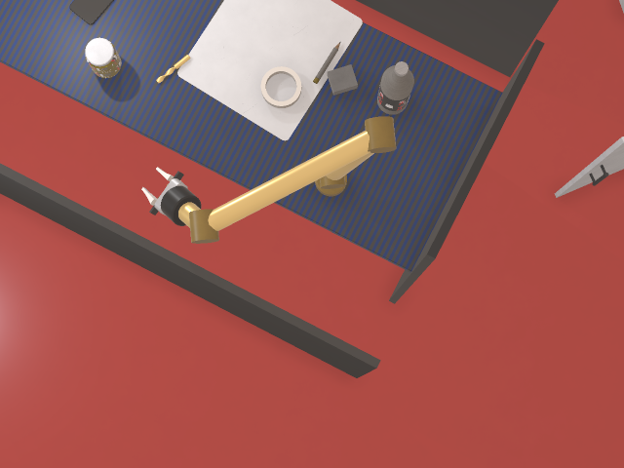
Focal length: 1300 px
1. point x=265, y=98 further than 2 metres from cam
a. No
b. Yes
b. Yes
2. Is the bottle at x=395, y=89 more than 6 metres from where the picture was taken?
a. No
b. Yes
a. No
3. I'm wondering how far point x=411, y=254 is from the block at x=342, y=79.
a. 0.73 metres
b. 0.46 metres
b. 0.46 metres
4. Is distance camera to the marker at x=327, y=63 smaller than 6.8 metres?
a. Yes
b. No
a. Yes
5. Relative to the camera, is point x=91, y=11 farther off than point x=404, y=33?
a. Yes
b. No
b. No
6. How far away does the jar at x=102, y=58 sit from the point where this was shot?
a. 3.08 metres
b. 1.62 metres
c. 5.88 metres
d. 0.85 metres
a. 3.08 metres
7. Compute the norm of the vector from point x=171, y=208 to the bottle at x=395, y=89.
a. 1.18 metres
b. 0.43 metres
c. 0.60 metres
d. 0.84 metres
c. 0.60 metres
